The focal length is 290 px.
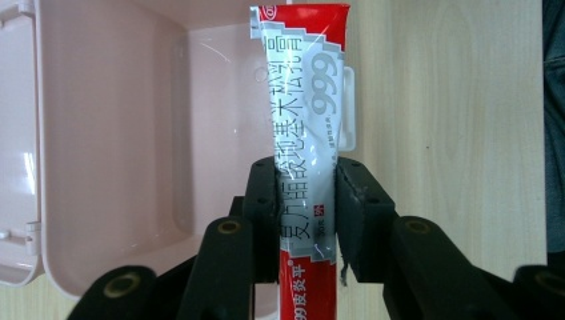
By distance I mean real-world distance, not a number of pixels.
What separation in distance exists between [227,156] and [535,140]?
0.259m

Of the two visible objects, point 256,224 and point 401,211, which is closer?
point 256,224

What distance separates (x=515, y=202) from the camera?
229mm

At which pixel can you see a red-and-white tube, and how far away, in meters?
(303, 154), 0.085 meters

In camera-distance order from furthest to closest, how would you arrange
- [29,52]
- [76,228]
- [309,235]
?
[29,52] > [76,228] > [309,235]

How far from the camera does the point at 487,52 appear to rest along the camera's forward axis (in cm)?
23.1

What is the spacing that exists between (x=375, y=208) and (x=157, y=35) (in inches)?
10.49

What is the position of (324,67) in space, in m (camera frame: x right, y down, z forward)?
(0.012, -0.026, 0.080)

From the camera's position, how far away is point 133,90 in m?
0.245

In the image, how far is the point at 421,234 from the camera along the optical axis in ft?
0.218

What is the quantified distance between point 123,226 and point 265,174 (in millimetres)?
193

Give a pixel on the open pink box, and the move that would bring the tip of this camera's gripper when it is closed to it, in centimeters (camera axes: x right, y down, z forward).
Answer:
(120, 134), offset (-13.9, -2.9, 11.7)

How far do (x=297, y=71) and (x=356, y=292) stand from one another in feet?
0.780

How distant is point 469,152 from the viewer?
23.6 cm

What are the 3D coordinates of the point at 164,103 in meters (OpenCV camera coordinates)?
(-0.116, -0.056, 0.284)

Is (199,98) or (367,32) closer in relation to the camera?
(367,32)

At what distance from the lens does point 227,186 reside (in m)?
0.283

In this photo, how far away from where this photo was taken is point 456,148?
0.238 metres

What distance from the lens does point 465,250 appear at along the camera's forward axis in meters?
0.238
